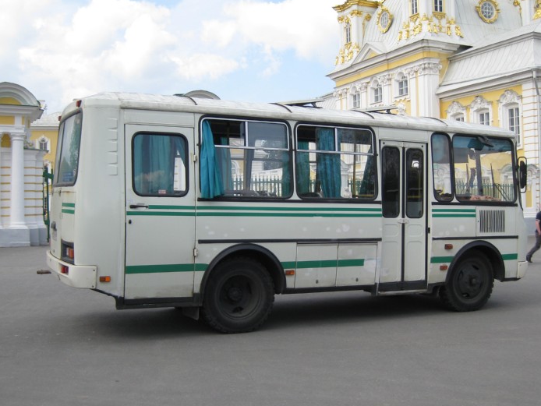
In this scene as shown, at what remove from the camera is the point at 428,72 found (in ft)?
144

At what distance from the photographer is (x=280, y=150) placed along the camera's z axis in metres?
9.28

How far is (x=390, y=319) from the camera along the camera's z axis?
10052 mm

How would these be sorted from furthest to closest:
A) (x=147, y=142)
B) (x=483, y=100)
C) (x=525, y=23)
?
1. (x=525, y=23)
2. (x=483, y=100)
3. (x=147, y=142)

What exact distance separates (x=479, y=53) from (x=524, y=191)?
31338mm

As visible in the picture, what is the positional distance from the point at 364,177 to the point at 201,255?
2813 mm

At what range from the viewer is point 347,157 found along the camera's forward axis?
9827 mm

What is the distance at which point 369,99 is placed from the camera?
4867 cm

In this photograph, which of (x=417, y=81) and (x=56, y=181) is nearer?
(x=56, y=181)

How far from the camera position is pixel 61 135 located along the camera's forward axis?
9253 millimetres

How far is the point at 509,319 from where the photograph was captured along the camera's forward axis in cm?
997

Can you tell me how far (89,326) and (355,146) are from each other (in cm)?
455

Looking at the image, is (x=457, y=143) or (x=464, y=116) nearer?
(x=457, y=143)

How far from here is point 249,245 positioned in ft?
29.3

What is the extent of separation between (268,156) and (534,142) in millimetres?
30155

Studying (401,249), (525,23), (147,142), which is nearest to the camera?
(147,142)

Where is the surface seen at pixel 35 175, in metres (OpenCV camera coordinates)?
(-9.85, -1.14, 28.63)

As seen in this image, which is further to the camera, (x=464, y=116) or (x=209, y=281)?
(x=464, y=116)

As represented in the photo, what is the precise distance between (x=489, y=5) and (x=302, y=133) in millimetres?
44576

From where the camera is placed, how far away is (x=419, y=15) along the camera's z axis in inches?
1793

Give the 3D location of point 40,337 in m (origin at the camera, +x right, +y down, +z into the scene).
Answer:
(-2.86, 1.67, 8.45)

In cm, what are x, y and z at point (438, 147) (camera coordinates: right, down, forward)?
(266, -88, 1067)

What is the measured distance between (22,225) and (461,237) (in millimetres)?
20038
